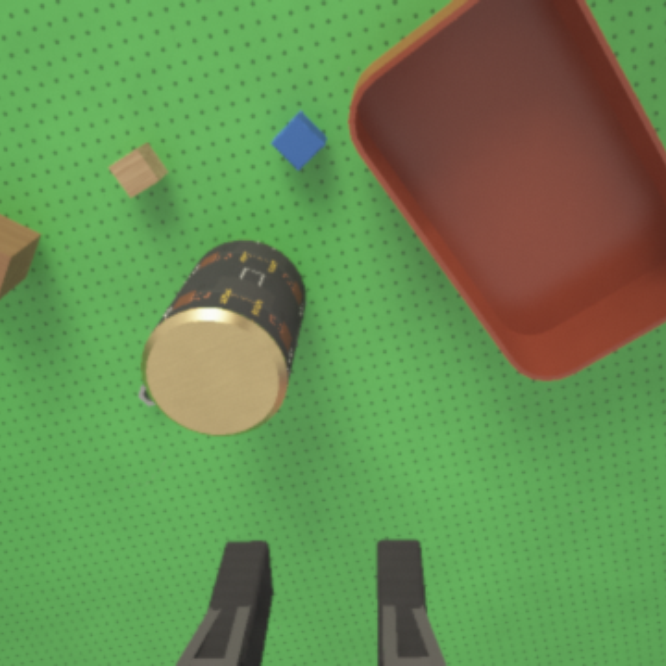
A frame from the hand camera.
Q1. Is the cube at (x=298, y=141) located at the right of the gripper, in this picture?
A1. No.

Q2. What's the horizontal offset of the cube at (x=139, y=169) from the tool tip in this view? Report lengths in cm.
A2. Left by 12.1 centimetres.

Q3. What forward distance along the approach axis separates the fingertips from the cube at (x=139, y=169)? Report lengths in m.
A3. About 0.298 metres.

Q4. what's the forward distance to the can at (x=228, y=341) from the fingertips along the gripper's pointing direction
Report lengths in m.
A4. About 0.210 metres.

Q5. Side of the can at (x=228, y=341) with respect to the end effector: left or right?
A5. Left.

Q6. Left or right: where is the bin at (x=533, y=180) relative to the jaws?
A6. Right.

